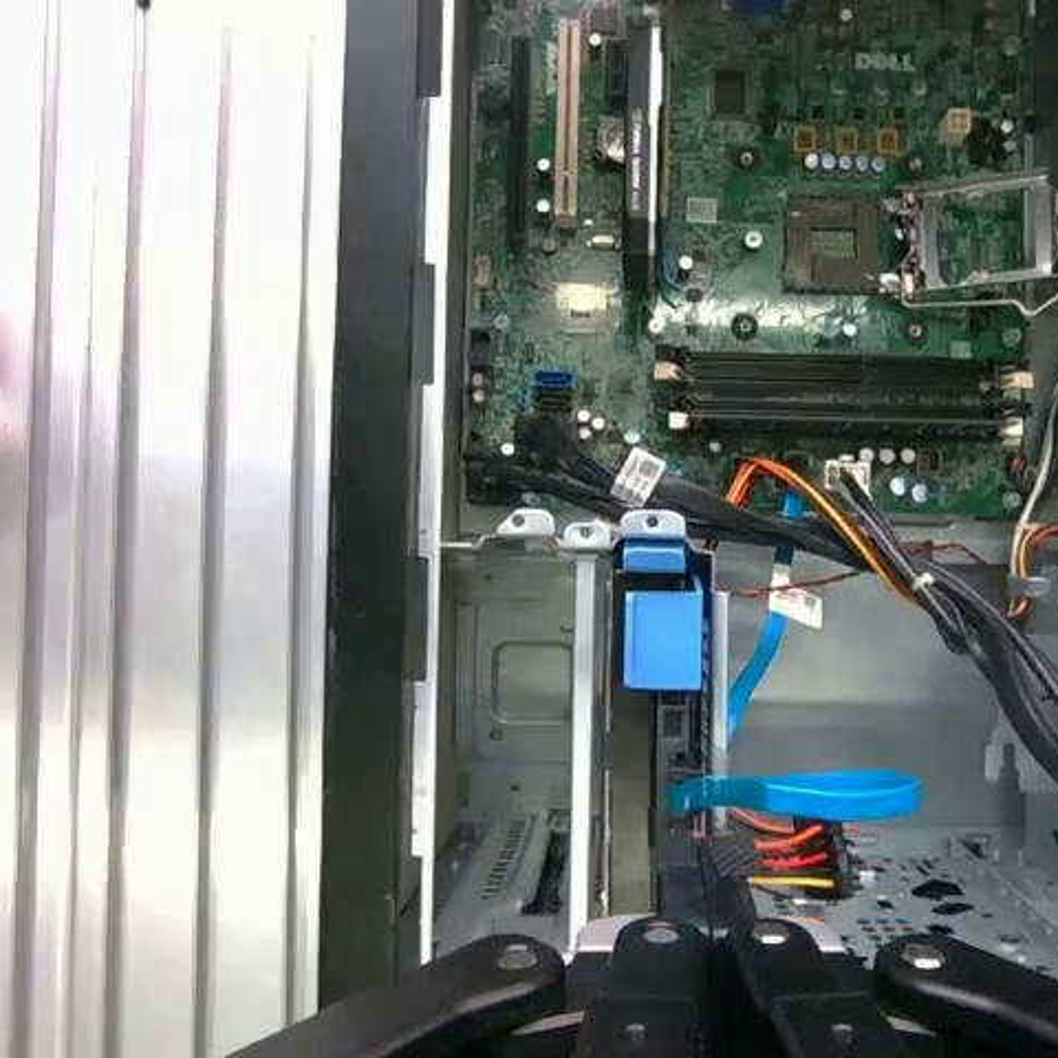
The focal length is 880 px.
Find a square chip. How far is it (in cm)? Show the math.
Position in the image: (832, 232)
Edge pixels: (833, 199), (833, 292)
Apparent size = 292 - 199 = 93 px
Real size ≈ 4.2 cm
Distance from the camera = focal length · real size / apparent size = 880 · 4.2 / 93 = 39.7 cm
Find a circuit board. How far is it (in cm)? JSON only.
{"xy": [695, 314], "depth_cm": 38.0}
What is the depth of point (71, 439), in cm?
39.0
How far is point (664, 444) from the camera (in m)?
0.377
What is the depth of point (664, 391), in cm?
37.4
